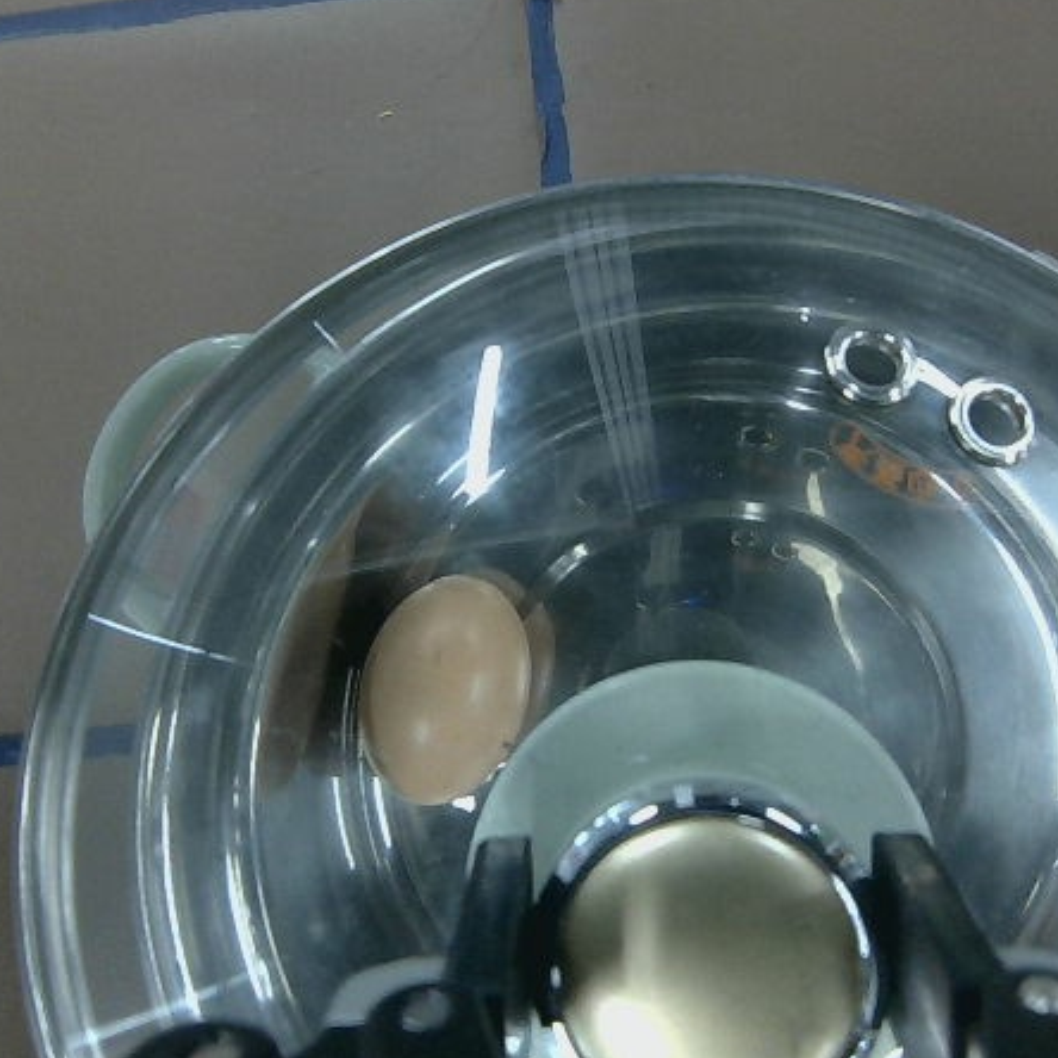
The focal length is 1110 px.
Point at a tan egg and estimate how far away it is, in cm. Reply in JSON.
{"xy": [451, 666], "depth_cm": 26.7}
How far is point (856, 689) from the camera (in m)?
0.28
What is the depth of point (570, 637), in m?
0.28
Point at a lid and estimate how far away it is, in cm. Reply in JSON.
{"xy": [820, 439], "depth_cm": 24.4}
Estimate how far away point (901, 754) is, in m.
0.28
